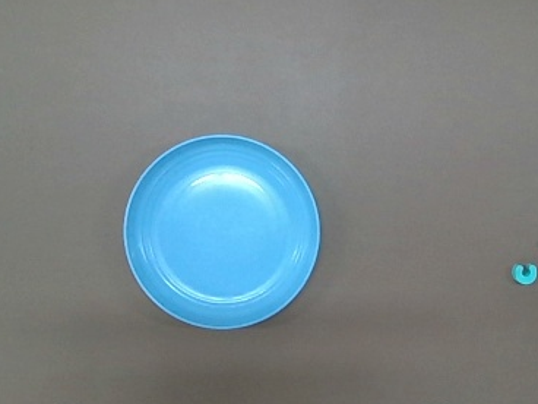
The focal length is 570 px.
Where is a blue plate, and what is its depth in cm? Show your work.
Location: (224, 230)
Edge pixels: (123, 232), (320, 232)
Span in the image = 320 - 123 = 197 px
Actual span ~ 20.0 cm
Depth = focal length * actual span / span in the image = 570 * 20.0 / 197 = 57.9 cm
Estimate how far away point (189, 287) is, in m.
0.59
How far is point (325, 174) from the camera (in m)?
0.60
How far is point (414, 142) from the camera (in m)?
0.60
